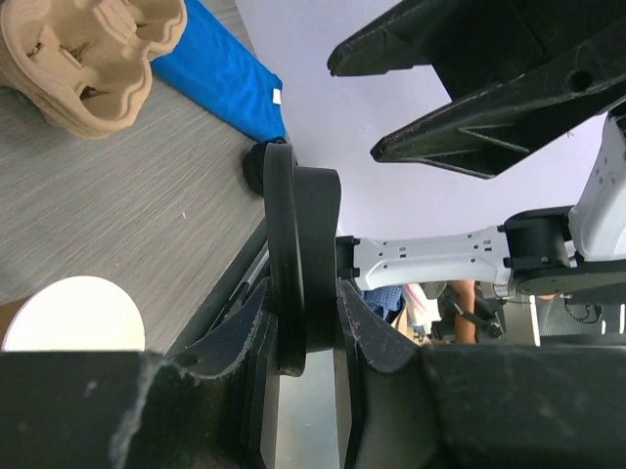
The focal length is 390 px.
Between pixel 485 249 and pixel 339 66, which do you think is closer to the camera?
pixel 339 66

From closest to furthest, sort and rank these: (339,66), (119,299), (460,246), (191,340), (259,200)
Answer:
1. (339,66)
2. (119,299)
3. (191,340)
4. (460,246)
5. (259,200)

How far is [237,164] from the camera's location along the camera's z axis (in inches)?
22.66

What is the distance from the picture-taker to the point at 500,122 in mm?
175

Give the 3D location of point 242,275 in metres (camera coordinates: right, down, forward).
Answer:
(-0.102, 0.055, 0.547)

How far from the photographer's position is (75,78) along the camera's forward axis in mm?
327

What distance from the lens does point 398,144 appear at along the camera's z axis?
160mm

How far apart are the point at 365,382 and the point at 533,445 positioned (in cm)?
4.0

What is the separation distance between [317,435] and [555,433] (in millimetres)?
720

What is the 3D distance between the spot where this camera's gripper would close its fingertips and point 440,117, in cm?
8.8

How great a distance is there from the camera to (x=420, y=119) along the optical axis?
161mm

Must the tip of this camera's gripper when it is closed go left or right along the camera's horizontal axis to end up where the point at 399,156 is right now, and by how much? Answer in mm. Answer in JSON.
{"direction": "right", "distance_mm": 41}

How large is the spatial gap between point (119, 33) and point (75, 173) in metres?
0.127

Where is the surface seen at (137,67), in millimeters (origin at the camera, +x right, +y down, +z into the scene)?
(-158, -151, 341)

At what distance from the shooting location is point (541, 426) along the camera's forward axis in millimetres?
30

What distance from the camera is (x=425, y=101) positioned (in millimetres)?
688

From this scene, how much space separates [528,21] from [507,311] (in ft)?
3.709

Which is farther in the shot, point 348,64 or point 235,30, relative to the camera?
point 235,30

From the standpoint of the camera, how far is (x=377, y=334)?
0.088 meters

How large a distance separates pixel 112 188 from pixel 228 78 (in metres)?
0.271

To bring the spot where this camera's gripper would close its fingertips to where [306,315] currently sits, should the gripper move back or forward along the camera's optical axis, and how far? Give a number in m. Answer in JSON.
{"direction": "back", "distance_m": 0.030}

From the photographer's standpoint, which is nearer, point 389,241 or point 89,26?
point 89,26

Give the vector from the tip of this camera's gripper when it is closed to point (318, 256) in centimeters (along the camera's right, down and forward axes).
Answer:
(0.5, -1.2, -3.1)

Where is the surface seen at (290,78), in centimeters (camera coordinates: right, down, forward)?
(-4.6, -30.3, 73.5)

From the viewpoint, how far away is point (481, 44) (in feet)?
0.640

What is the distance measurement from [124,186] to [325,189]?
0.325m

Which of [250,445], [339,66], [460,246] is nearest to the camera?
[250,445]
